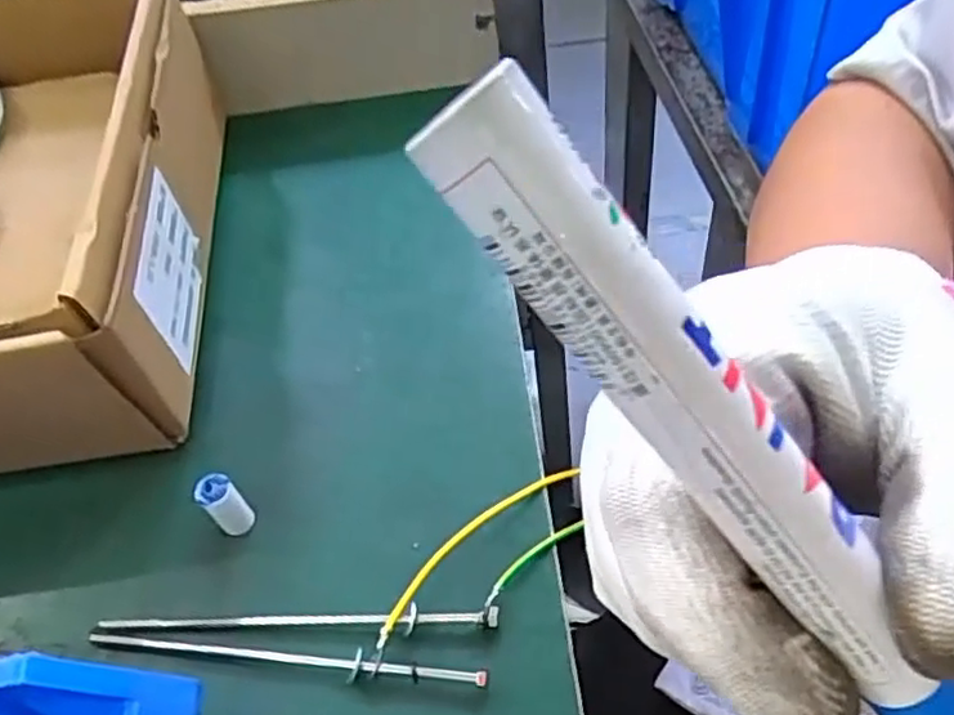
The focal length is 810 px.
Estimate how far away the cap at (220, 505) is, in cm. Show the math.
Edges: (200, 477), (249, 533)
True span ≈ 3.1 cm
Span in the image = sqrt((249 - 200)^2 + (533 - 477)^2) = 74 px
Distance = focal length * true span / span in the image = 810 * 3.1 / 74 = 33.9 cm
